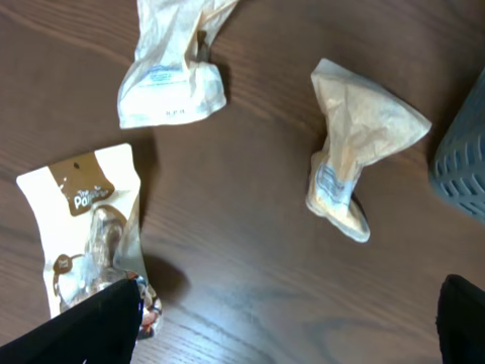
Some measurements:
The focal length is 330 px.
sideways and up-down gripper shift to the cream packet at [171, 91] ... left: 4.3 inches; up: 0.1 inches
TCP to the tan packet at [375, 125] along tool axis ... 11.7 inches
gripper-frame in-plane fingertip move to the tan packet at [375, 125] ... right: 4.8 inches; down: 1.4 inches
